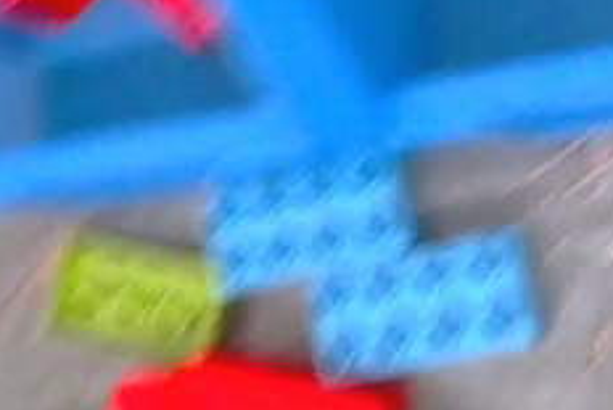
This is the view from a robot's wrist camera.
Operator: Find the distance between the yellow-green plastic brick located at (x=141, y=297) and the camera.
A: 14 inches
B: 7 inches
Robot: A
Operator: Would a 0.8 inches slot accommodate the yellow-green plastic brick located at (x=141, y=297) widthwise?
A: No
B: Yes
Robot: A
